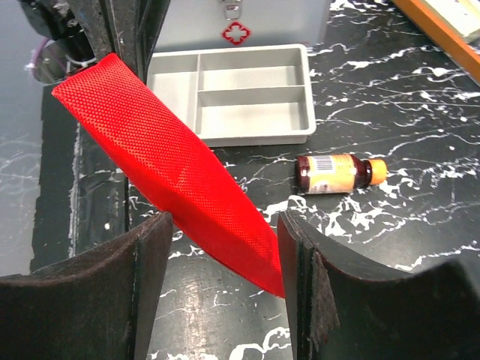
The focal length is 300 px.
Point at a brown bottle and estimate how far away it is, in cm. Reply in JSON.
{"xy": [337, 172], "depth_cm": 31.9}
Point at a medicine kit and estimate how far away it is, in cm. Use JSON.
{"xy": [285, 19], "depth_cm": 38.3}
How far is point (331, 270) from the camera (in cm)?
7.0
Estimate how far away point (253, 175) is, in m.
0.37
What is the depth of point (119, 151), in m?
0.12
